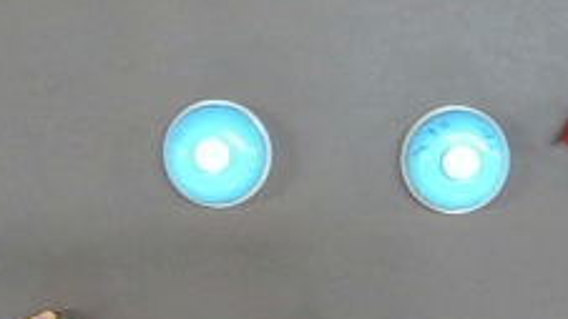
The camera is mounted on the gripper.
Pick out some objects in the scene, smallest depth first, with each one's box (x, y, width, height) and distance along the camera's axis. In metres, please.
1. light blue round cup: [402, 105, 108, 109]; 0.555 m
2. light blue round cup: [163, 100, 108, 108]; 0.564 m

